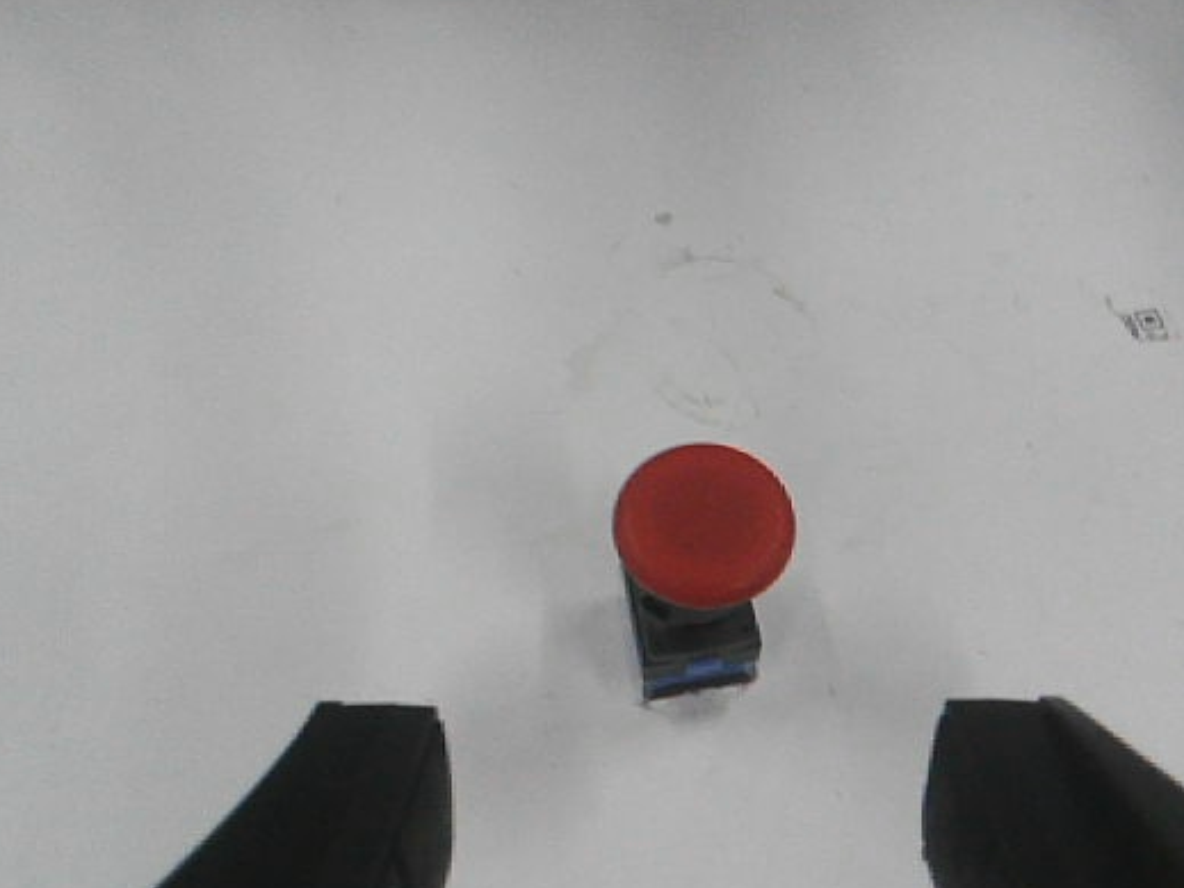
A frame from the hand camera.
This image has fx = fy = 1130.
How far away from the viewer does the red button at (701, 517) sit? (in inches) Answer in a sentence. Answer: The depth of the red button at (701, 517) is 9.2 in.
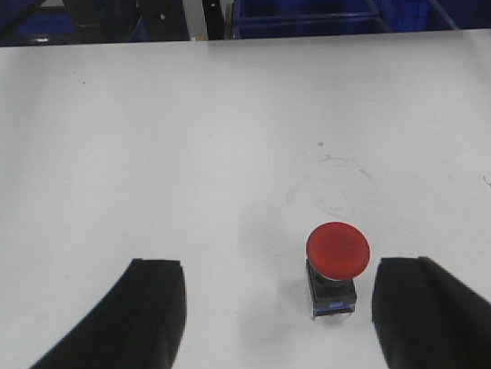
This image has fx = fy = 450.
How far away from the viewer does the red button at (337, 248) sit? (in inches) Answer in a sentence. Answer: The depth of the red button at (337, 248) is 10.7 in.
